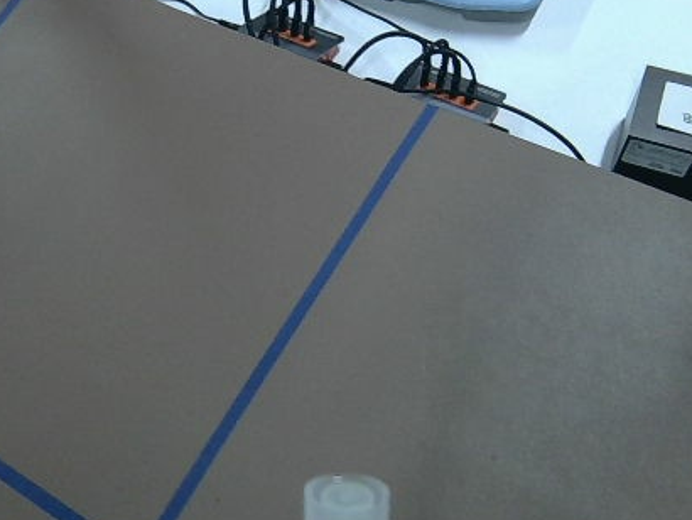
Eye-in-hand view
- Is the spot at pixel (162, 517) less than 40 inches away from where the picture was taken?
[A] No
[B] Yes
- [B] Yes
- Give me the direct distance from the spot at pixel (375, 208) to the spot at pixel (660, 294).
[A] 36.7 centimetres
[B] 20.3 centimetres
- [B] 20.3 centimetres
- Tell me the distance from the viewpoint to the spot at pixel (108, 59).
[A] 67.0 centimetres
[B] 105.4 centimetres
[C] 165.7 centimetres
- [A] 67.0 centimetres
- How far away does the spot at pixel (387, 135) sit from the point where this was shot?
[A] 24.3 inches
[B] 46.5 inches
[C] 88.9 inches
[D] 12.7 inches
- [A] 24.3 inches
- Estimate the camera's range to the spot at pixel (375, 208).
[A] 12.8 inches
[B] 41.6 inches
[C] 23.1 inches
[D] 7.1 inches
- [C] 23.1 inches
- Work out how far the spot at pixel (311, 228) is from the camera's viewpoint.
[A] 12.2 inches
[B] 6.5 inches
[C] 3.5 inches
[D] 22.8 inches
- [D] 22.8 inches
